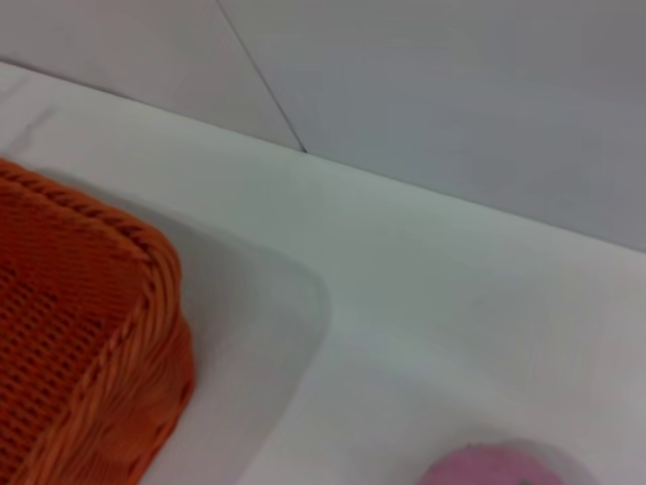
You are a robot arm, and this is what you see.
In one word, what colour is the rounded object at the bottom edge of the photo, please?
Pink

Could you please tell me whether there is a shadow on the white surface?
Yes, there is.

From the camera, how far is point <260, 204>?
about 19.4 in

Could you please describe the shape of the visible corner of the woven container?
Rounded

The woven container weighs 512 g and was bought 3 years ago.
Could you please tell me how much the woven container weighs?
512 g

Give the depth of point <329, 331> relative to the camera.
about 16.7 in

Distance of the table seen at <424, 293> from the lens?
about 16.6 in

